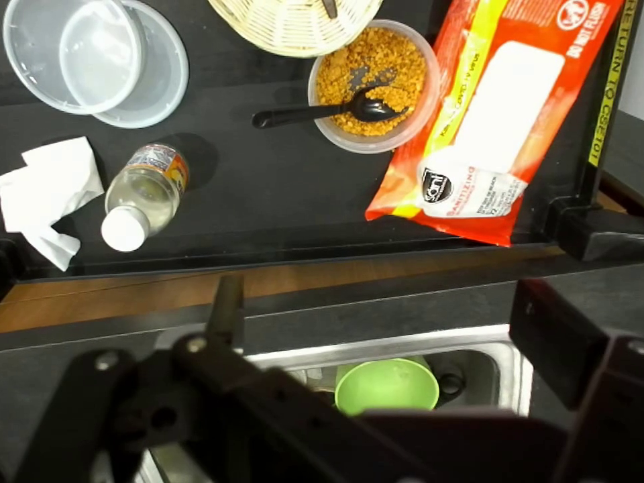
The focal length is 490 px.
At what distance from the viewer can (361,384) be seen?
74.6 centimetres

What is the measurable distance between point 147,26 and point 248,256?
0.852 feet

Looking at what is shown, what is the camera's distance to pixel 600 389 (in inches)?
3.82

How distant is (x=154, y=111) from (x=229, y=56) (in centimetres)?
9.1

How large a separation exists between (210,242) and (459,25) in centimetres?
33.2

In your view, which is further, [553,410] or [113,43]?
[553,410]

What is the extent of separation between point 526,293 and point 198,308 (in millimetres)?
479

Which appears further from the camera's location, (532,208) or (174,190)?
(532,208)

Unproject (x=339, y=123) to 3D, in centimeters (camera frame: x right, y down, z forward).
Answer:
(1.7, -11.7, 48.8)

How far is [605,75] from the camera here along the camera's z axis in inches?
19.43

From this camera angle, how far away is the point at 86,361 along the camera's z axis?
0.101 metres

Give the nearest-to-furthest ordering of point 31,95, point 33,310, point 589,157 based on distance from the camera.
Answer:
point 31,95, point 589,157, point 33,310

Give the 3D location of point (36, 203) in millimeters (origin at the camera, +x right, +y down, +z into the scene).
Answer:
(-303, -40, 503)

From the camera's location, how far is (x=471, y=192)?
0.487m

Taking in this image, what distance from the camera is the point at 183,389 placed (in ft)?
0.352

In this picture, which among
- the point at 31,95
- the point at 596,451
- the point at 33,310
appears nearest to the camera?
the point at 596,451

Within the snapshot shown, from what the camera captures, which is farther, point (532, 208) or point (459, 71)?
point (532, 208)

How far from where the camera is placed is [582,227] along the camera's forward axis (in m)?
0.512

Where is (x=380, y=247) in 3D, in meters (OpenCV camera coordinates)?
(0.066, 0.007, 0.569)

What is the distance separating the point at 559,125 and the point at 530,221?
126 mm

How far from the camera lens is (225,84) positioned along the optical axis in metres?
0.469

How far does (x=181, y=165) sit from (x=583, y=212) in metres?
0.416

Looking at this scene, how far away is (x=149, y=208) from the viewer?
399 millimetres
